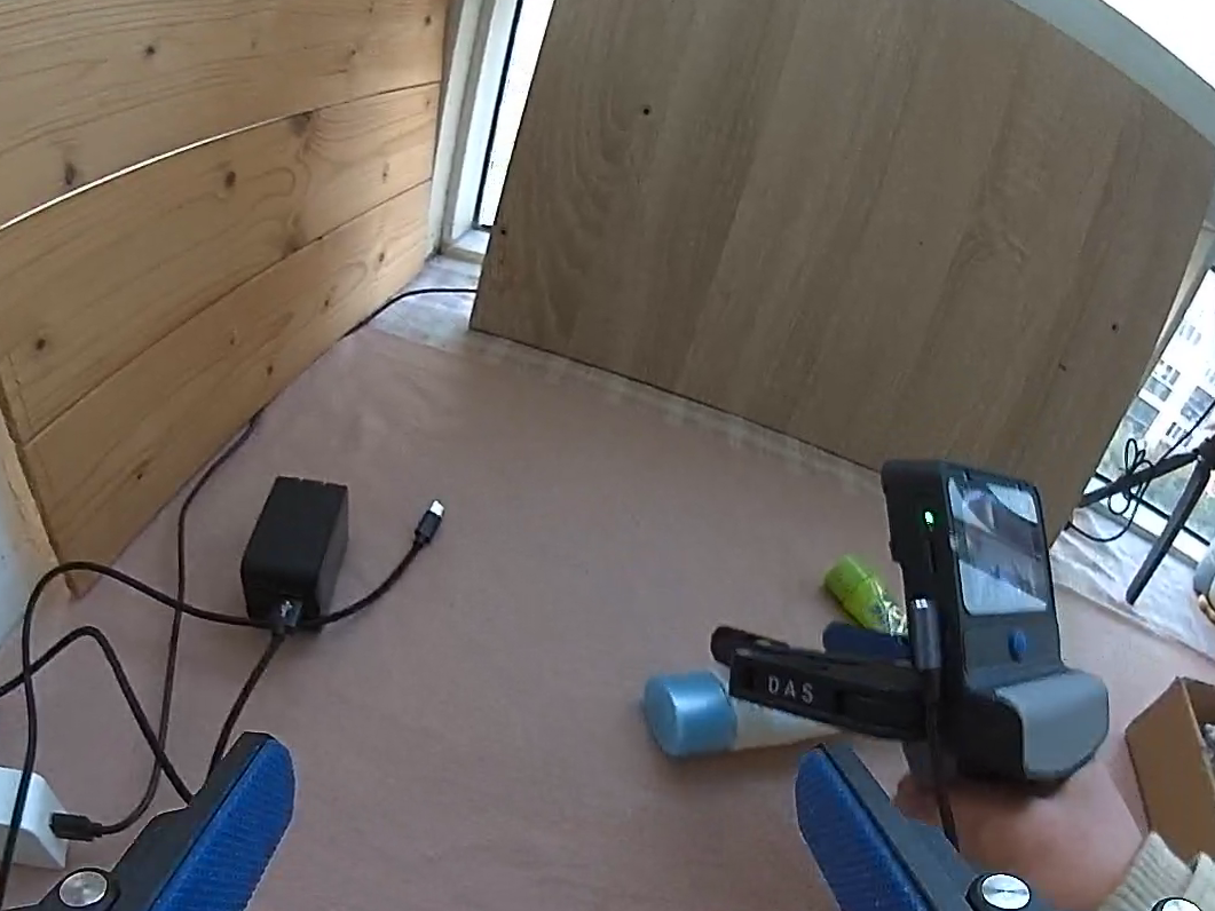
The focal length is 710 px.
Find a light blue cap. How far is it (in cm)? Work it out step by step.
Location: (691, 715)
Endpoints: (646, 718), (733, 709)
Span in pixels = √((733 − 646)² + (718 − 709)²) = 87 px
Actual span ≈ 3.9 cm
Depth = focal length × actual span ÷ span in pixels = 710 × 3.9 ÷ 87 = 31.8 cm
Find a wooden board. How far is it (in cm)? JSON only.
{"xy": [818, 189], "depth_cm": 43.4}
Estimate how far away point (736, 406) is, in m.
0.533
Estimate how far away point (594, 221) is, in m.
0.484
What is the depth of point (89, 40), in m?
0.178
